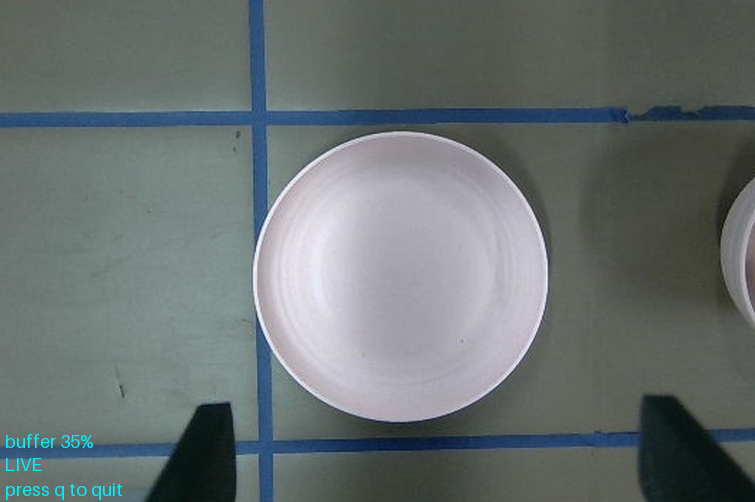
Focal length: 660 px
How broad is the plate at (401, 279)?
0.200 m
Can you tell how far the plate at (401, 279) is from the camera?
0.473 m
